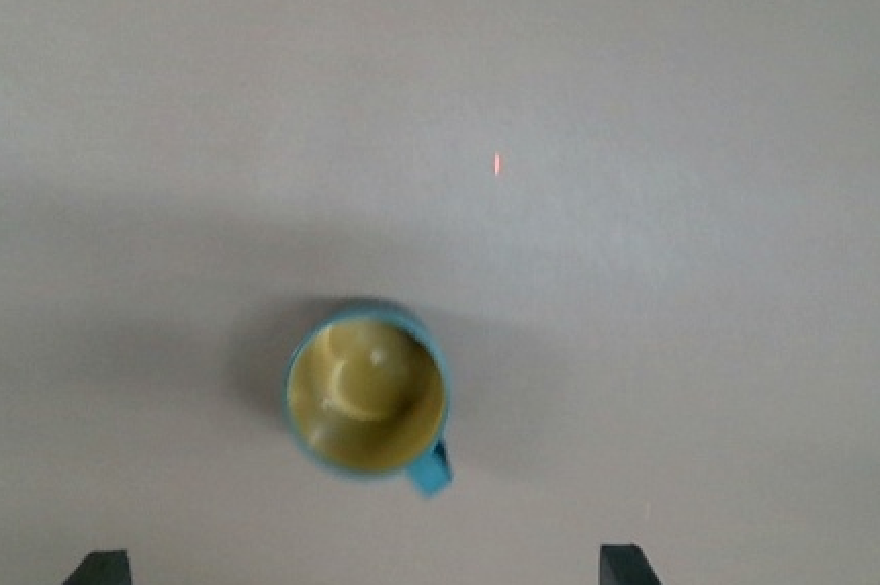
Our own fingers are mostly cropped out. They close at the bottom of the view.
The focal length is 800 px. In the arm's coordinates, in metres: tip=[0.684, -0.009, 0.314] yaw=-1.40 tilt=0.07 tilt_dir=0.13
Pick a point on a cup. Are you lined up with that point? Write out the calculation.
Cup: at (367, 395)
Spot straight below the gripper: (394, 350)
Gap right in the picture: about -0.016 m
Gap up in the picture: about -0.027 m
Picture right, in the arm's axes = (cos(yaw), sin(yaw)) = (cos(-1.40), sin(-1.40)) = (0.170, -0.985)
Picture up, in the arm's axes = (-sin(yaw), cos(yaw)) = (0.985, 0.170)
Move = gap right * picture right + gap up * picture up = -0.016 * (0.170, -0.985) + (-0.027) * (0.985, 0.170) = (-0.029, 0.011) m
Target = tip + move = (0.684, -0.009) + (-0.029, 0.011) = (0.655, 0.002) m
Length of the move = sqrt((-0.029)^2 + 0.011^2) = 0.031 m
Lined up (within 0.02 m)? 0.031 >= 0.02, so no
